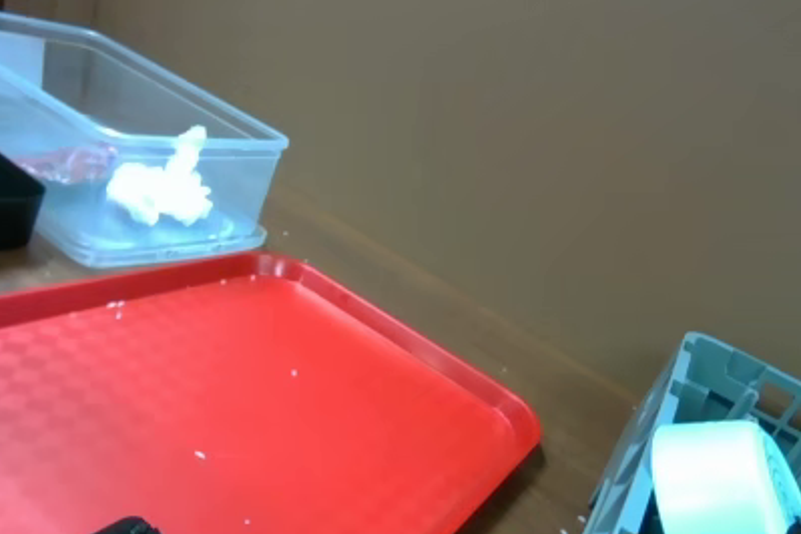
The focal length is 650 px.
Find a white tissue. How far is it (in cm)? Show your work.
Location: (151, 191)
Edge pixels: (112, 182), (200, 175)
Size in pixels = √((200 - 112)² + (182 - 175)²) = 88 px
Physical size ≈ 6.8 cm
Distance from the camera = focal length × physical size / size in pixels = 650 × 6.8 / 88 = 50.2 cm
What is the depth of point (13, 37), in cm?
62.7
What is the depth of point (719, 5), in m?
0.533
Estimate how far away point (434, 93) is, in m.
0.672
